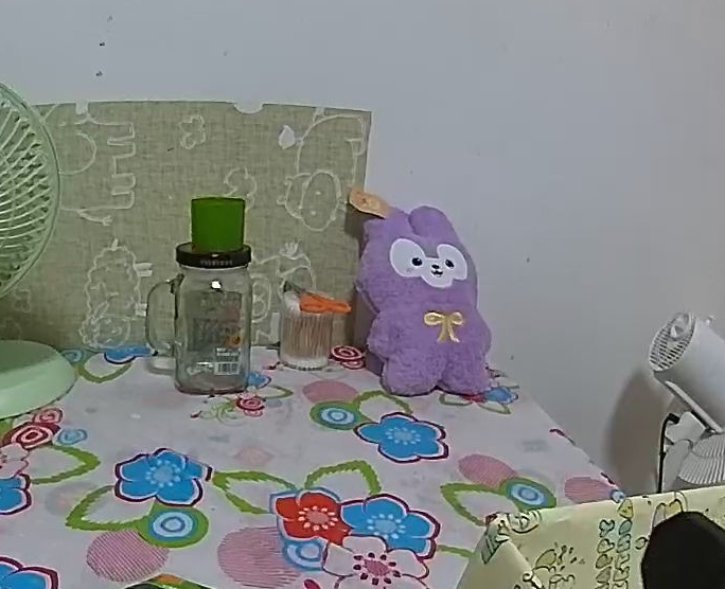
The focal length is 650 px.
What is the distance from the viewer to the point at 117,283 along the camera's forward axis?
700mm

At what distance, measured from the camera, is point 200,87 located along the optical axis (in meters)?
0.672

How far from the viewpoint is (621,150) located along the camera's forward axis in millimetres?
840

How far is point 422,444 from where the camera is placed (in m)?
0.565

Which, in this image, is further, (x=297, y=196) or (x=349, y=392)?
(x=297, y=196)

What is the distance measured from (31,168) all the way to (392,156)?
417 mm

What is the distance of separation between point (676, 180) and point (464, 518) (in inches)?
26.31

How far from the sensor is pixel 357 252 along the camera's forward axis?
772mm

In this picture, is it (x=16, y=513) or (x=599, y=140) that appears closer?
(x=16, y=513)

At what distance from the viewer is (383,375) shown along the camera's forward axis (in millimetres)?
677

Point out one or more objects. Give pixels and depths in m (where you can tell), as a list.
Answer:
- glass jar [212, 331]
- swab jar [305, 331]: 0.692 m
- flowered tablecloth [19, 521]: 0.380 m

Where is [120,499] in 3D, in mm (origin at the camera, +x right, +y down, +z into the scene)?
(-171, 145, 425)

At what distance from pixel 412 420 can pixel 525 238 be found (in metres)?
0.337

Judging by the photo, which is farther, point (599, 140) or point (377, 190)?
point (599, 140)

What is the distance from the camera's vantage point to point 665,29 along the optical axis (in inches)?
31.94

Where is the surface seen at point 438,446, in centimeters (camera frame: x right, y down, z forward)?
(6.9, 13.1, 56.4)

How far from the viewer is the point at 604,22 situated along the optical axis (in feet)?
2.574

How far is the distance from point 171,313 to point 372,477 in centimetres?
31.9
